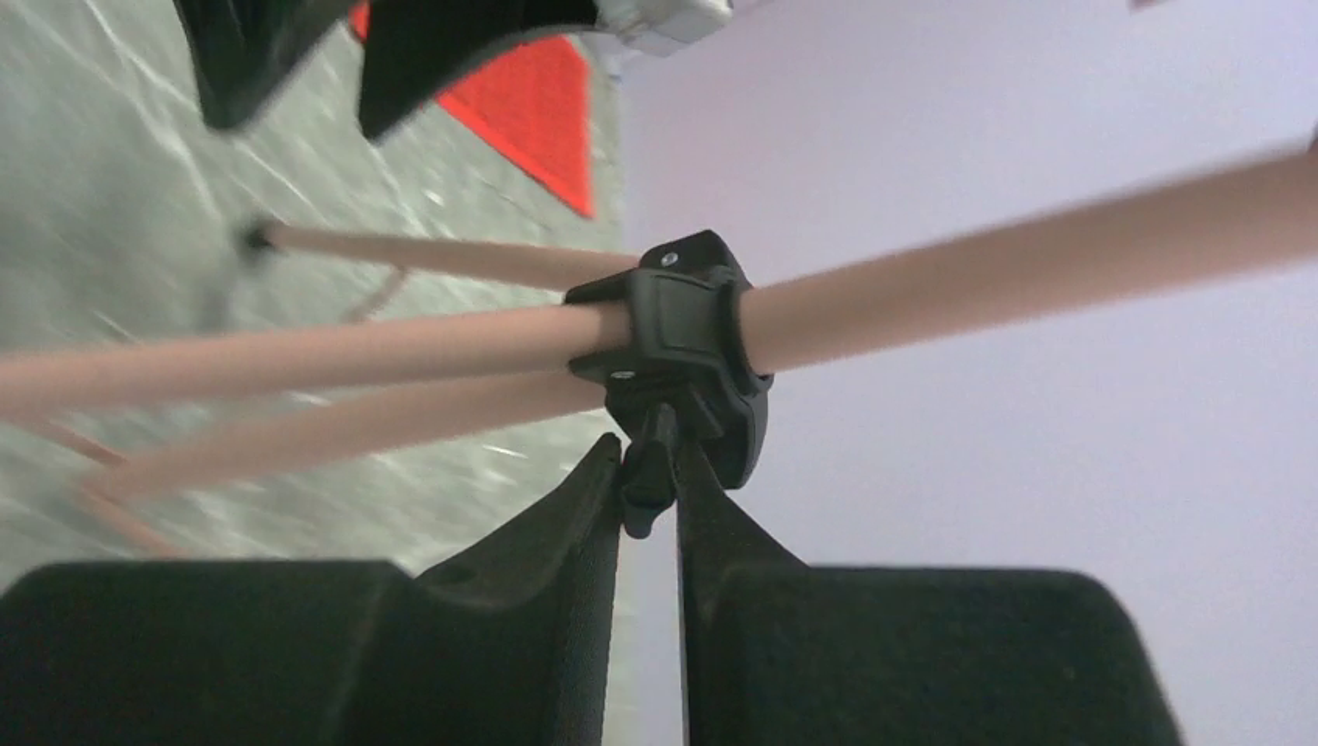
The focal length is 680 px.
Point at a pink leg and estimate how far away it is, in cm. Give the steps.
Pixel: (519, 341)
Edges: (310, 330), (316, 387)
Apparent size = √((316 − 310)² + (387 − 330)²) = 57 px
True size ≈ 1.1 cm
Depth = focal length × true size / apparent size = 680 × 1.1 / 57 = 13.1 cm
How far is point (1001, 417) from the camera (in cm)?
55.0
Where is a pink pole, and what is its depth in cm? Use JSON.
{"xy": [1219, 226], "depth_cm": 10.5}
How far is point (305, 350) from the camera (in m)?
0.129
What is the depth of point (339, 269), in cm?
41.9
